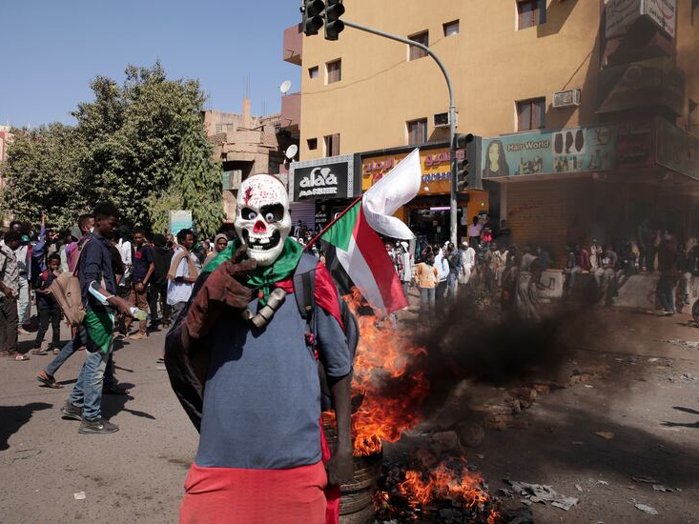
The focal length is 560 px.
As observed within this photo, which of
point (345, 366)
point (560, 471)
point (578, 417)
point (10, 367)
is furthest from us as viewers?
point (10, 367)

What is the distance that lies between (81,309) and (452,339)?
446 centimetres

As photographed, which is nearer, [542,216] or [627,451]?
[627,451]

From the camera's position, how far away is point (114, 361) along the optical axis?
7.86 metres

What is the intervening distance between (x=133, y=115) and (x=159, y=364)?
20480mm

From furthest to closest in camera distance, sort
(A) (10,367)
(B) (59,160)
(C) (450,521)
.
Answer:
1. (B) (59,160)
2. (A) (10,367)
3. (C) (450,521)

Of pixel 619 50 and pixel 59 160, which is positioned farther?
pixel 59 160

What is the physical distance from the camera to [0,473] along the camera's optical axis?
4.09m

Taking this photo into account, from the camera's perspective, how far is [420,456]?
4211 mm

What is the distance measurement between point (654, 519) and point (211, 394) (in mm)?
3290

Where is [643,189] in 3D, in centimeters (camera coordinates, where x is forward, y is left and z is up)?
(650, -335, 83)

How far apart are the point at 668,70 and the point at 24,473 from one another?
6.83 metres

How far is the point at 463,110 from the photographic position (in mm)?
20201

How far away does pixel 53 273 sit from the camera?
29.2 ft

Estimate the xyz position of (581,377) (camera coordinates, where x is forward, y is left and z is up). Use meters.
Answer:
(7.67, -3.13, -1.57)

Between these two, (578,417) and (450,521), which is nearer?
(450,521)

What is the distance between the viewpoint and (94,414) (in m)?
4.95

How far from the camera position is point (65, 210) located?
2982cm

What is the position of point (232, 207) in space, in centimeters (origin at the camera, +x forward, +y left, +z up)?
(3809, 797, 373)

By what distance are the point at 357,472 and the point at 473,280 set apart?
11.1 m

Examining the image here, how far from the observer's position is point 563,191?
29.1 ft

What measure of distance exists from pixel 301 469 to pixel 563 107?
704 inches

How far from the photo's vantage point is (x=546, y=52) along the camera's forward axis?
1795 centimetres
